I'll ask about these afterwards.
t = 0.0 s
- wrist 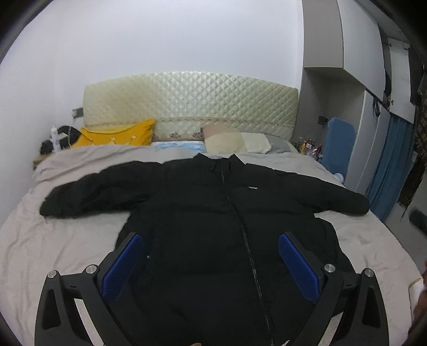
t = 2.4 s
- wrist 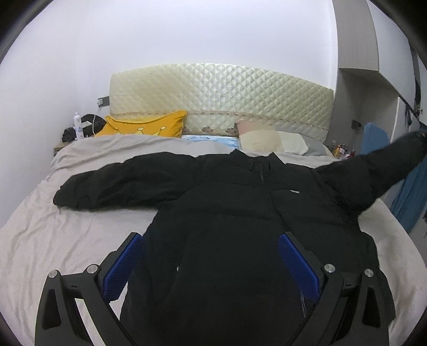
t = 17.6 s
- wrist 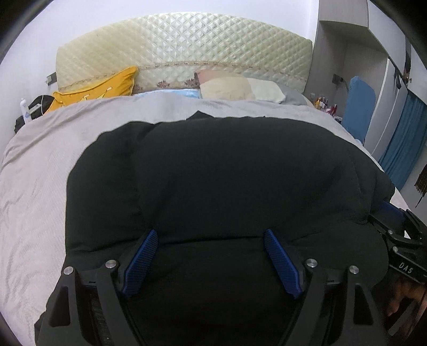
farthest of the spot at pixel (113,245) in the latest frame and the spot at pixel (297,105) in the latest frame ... The spot at pixel (297,105) in the latest frame
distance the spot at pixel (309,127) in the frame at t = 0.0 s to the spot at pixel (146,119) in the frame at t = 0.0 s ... 1.384 meters
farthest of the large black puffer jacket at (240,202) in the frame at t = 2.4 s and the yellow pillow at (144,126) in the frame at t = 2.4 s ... The yellow pillow
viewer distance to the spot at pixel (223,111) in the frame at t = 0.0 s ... 1.099 meters
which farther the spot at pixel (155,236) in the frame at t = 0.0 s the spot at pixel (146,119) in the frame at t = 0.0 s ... The spot at pixel (146,119) in the frame at t = 0.0 s
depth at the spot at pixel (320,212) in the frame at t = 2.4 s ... 0.374 meters
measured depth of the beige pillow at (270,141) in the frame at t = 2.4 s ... 0.852 meters
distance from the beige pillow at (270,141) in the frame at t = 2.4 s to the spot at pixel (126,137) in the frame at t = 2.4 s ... 0.798 meters
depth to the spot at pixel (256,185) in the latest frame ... 0.105 meters
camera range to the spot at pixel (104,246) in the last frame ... 0.086 meters
